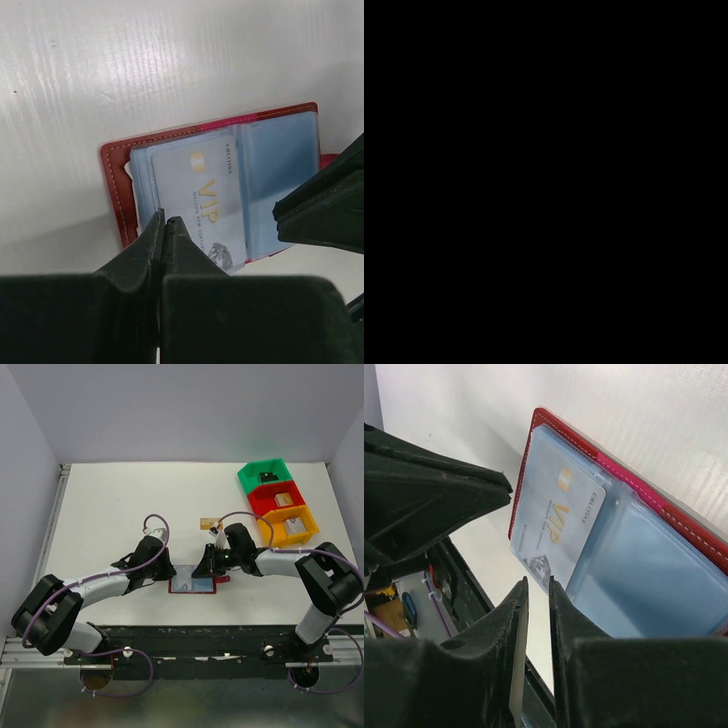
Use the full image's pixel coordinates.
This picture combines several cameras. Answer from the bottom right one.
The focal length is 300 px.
### I want to know how far the silver-grey VIP credit card at column 560, row 520 is from the camera.
Options: 27 cm | 17 cm
17 cm

### Straight-line distance, the surface at column 658, row 550 to the silver-grey VIP credit card at column 560, row 520?
Options: 13 cm | 26 cm | 6 cm
6 cm

### What's the depth of the surface at column 611, row 472 in this frame?
Options: 14 cm | 8 cm | 4 cm
14 cm

### So how far away from us is the surface at column 707, row 416 in this picture?
Options: 10 cm | 5 cm | 1 cm | 2 cm
10 cm

### Estimate the camera's range to the surface at column 402, row 426.
Options: 43 cm | 62 cm
43 cm

### How much farther than the surface at column 658, row 550 is the surface at column 579, row 587 from the camera?
Options: 3 cm | 5 cm
5 cm

### Let me know the depth of the surface at column 405, row 522.
Options: 10 cm | 5 cm | 17 cm | 31 cm
17 cm

### Determine whether the surface at column 607, row 631 is positioned at a distance of less than 10 cm from the camera.
Options: No | Yes
No

